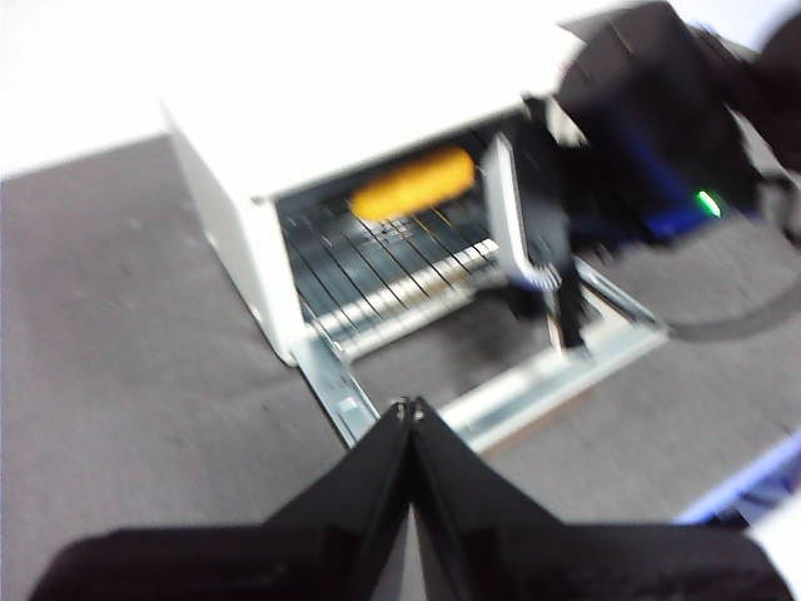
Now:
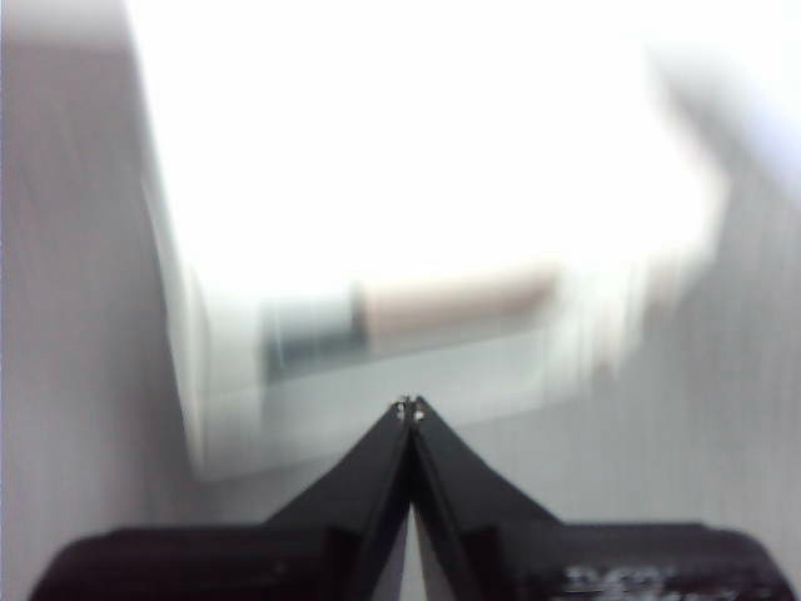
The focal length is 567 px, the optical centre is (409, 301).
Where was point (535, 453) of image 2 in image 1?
hidden
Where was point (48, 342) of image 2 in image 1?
[159, 345]
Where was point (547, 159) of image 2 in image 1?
[474, 58]
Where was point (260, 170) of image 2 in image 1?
[263, 127]
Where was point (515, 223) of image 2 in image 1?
[461, 104]
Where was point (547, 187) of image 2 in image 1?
[479, 74]
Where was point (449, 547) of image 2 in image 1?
on the gripper
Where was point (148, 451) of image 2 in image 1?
[258, 393]
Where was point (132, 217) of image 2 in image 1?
[190, 249]
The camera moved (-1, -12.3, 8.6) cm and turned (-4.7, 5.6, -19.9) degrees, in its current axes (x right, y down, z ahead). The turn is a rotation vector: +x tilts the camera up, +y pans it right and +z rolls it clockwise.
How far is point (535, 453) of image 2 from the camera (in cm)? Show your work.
Match in image 1: hidden, so can't triangulate
Depth by eye ~ 48.6 cm
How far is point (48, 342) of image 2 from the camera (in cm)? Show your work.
Match in image 1: (159, 345)
Lens distortion: small
Without the rotation = (159, 345) rotated by (4.7, -5.6, 19.9) degrees = (98, 198)
Shift in y = 198 - 342 = -144 px
Pixels from centre = 198 - 301 = -103 px
Depth = (focal length * move down - pixels from centre * move ahead) / shift = (567 * (-12.3) - (-103) * 8.6) / (-144) = (-6974.1 - (-885.8)) / (-144) = -6088.3 / (-144) = 42.3 cm
